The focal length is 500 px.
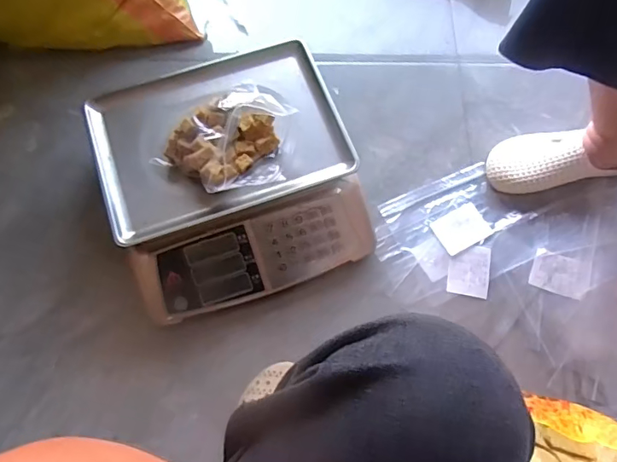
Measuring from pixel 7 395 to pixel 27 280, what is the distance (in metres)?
0.16

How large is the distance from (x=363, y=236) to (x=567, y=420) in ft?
1.15

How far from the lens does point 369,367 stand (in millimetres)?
285

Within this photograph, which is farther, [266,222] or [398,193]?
[398,193]

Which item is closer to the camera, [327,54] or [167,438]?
[167,438]

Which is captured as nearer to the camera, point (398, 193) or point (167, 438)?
point (167, 438)

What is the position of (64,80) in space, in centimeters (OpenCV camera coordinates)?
(-42.6, -26.3, 87.8)

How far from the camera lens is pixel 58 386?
681 mm

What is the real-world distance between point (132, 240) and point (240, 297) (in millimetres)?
168

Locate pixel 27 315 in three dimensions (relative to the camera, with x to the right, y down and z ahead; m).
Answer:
(-0.396, 0.120, 0.708)

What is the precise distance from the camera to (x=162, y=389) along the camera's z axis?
0.70 m

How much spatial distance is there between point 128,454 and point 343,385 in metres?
0.12

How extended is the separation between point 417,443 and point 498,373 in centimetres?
7.2

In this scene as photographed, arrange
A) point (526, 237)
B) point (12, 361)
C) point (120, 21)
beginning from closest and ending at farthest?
point (12, 361)
point (526, 237)
point (120, 21)

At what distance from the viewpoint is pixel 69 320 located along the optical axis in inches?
27.87

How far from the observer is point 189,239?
67.8 cm

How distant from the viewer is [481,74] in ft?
2.88

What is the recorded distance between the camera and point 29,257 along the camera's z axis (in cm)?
74.3

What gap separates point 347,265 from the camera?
2.454 feet

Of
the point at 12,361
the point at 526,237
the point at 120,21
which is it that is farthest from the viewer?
the point at 120,21

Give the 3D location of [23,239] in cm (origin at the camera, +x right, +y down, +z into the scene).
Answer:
(-42.6, 1.3, 75.2)

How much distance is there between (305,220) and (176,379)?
0.29 metres

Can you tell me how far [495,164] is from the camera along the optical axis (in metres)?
0.79
